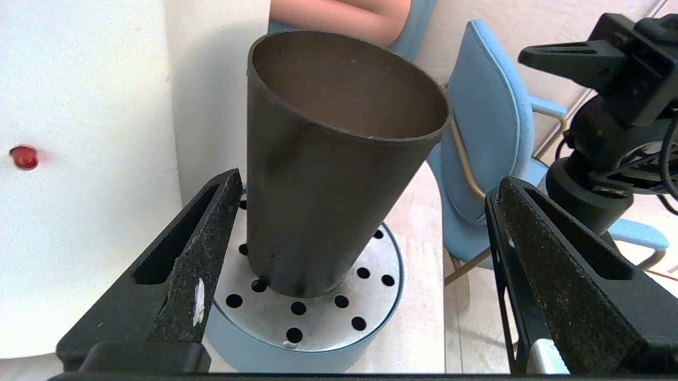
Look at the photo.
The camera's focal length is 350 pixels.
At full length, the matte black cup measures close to 10.8 centimeters.
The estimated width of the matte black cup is 6.5 centimeters.
